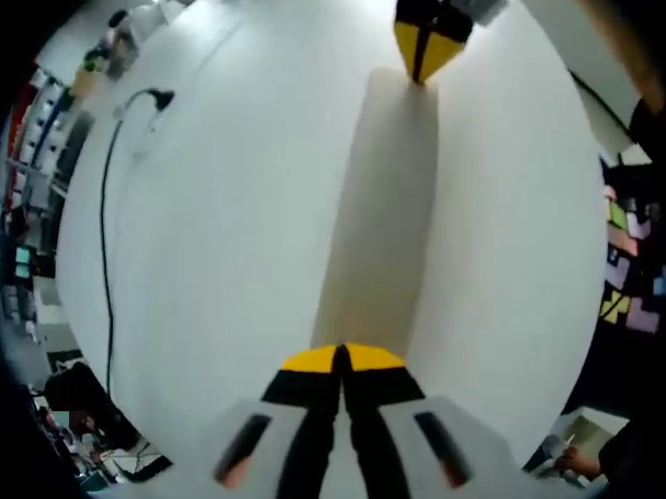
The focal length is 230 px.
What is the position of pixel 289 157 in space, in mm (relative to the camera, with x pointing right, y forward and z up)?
(-35, 170, 73)

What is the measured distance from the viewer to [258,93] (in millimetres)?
187

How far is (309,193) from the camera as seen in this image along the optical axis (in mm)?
163

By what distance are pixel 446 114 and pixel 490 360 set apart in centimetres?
20.1

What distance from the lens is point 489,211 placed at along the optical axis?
0.140 metres

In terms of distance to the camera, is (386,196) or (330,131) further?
(330,131)

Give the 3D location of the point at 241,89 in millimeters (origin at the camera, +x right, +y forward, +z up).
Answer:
(-102, 192, 174)

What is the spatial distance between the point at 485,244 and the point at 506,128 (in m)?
0.115

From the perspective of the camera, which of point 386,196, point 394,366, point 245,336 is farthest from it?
point 245,336

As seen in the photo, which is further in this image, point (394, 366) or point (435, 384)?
point (435, 384)

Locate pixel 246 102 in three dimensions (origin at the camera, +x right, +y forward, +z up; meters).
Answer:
(-0.091, 0.188, 0.148)

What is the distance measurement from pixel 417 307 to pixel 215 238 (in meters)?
0.164

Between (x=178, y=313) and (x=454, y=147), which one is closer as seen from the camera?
(x=454, y=147)

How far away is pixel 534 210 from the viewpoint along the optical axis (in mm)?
132

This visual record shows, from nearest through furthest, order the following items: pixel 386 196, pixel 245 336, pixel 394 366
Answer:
1. pixel 394 366
2. pixel 386 196
3. pixel 245 336

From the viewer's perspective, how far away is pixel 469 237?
141mm

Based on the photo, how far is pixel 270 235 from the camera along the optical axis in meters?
0.165

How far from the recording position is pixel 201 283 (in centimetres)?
17.2

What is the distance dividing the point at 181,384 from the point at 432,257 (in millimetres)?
262

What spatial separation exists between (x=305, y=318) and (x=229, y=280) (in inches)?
2.66

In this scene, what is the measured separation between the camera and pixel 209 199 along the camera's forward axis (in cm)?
18.0

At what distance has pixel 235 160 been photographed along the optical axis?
0.179 m
